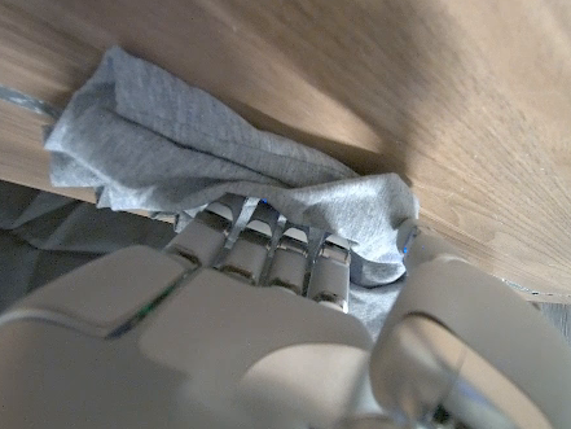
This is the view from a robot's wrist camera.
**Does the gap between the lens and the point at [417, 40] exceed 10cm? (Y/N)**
N

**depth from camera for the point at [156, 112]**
9cm

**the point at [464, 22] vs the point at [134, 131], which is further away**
the point at [134, 131]

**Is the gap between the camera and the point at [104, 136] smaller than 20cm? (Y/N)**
Y

